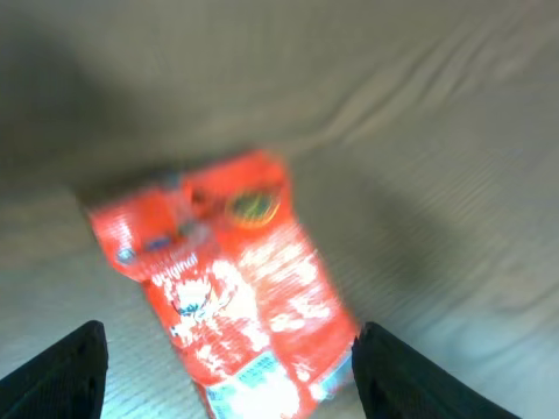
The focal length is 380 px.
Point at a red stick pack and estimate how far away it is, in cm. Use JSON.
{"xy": [203, 236], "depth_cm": 19.9}
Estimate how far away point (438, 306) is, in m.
0.310
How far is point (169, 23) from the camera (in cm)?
23.8
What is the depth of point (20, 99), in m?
0.195
